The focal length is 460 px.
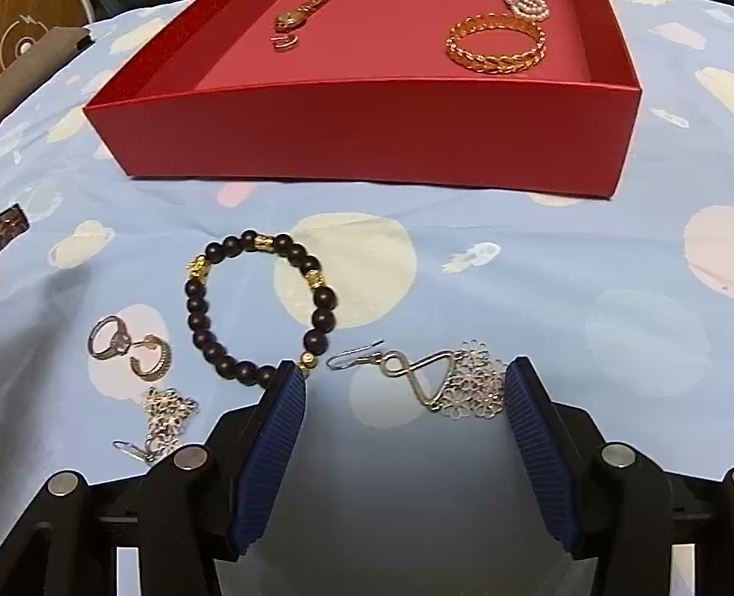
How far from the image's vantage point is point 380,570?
11.0cm

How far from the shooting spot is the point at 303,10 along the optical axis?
28.3 centimetres

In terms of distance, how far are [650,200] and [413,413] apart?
120 mm

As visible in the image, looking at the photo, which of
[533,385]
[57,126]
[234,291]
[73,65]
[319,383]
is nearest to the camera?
[533,385]

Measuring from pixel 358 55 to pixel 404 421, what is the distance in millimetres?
207

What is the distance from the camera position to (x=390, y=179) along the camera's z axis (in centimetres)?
17.6

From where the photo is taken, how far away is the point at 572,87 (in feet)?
0.384

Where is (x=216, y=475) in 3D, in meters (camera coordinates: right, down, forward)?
(-0.029, 0.034, 0.080)

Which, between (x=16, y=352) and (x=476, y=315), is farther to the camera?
(x=16, y=352)

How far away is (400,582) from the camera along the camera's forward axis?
4.23 inches

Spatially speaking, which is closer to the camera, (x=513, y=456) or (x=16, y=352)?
(x=513, y=456)

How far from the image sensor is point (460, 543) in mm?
110

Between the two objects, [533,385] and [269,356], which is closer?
[533,385]

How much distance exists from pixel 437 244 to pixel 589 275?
0.054 metres

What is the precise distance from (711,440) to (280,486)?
128mm

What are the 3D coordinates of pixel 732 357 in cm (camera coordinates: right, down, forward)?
(11.6, 2.3, 11.3)

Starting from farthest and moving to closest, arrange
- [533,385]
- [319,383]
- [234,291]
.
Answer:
[234,291]
[319,383]
[533,385]

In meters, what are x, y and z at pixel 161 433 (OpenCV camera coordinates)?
(-0.071, 0.048, 0.144)

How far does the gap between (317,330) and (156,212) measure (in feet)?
0.371

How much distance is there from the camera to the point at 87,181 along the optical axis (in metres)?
0.236

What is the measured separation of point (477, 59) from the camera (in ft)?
0.671

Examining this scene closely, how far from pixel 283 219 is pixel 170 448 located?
0.099 m

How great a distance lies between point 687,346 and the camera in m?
0.120
